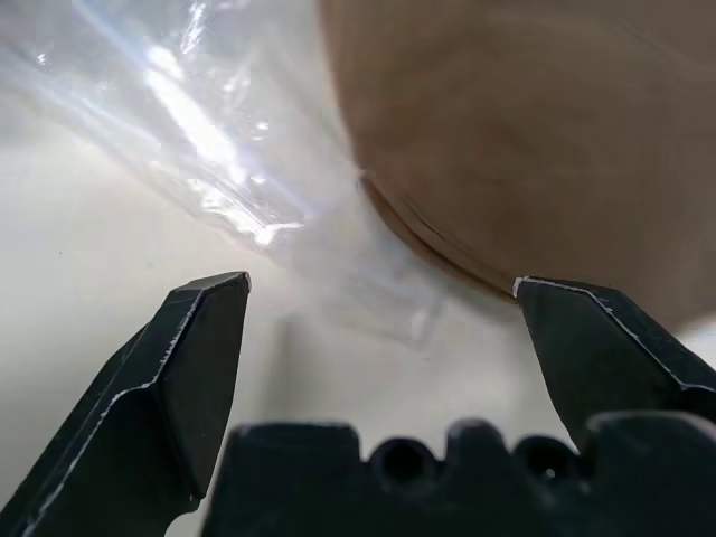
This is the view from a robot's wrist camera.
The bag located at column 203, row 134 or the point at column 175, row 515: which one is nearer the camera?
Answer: The point at column 175, row 515
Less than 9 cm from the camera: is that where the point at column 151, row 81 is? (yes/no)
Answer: No
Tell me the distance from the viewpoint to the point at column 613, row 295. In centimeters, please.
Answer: 7.4 cm
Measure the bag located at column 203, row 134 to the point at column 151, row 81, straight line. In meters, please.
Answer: 0.026 m
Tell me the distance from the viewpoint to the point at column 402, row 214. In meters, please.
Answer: 0.137 m
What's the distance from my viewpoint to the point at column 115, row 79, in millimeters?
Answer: 142 mm
